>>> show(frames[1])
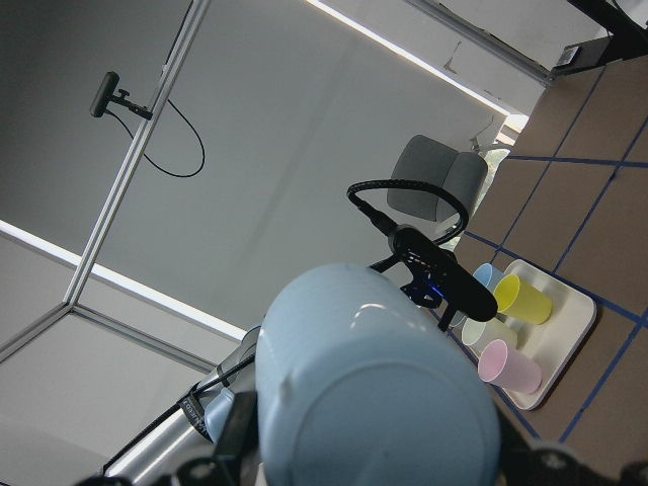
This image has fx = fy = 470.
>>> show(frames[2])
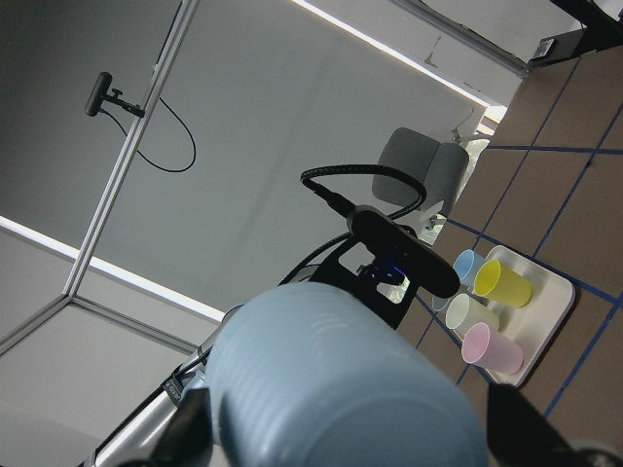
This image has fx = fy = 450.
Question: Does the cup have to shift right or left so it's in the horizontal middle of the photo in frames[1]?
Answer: left

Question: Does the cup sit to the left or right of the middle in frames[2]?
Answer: right

